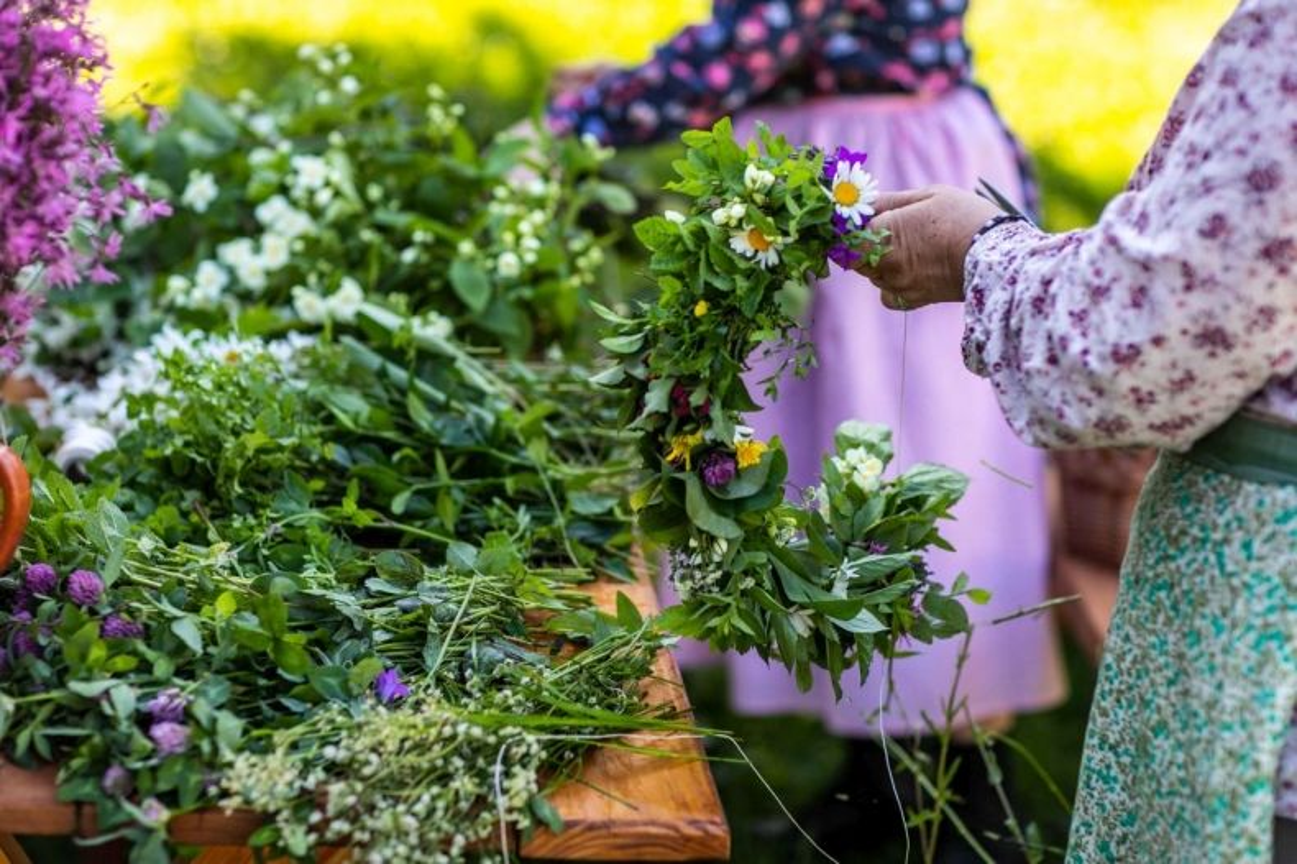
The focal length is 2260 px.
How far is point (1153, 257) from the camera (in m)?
1.330
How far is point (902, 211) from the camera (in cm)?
148.6
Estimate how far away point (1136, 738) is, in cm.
146.4
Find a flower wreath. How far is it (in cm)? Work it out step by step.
Position in the image: (719, 465)
Endpoints: (705, 135), (838, 692)
Span in pixels = √((838 - 705)² + (692 - 135)²) = 573 px
Real span ≈ 37.9 cm
Depth = focal length · real span / span in pixels = 2260 · 37.9 / 573 = 149.5 cm
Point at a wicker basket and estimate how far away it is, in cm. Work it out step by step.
Position in the image: (1100, 501)
Endpoints: (1089, 560), (1110, 450)
Span in pixels = √((1110 - 1089)² + (560 - 450)²) = 112 px
Real span ≈ 13.7 cm
Depth = focal length · real span / span in pixels = 2260 · 13.7 / 112 = 276.4 cm
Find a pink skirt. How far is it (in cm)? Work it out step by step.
Position in the image: (920, 429)
Endpoints: (890, 99), (934, 720)
Span in pixels = √((934 - 890)² + (720 - 99)²) = 623 px
Real span ≈ 63.3 cm
Depth = focal length · real span / span in pixels = 2260 · 63.3 / 623 = 229.6 cm
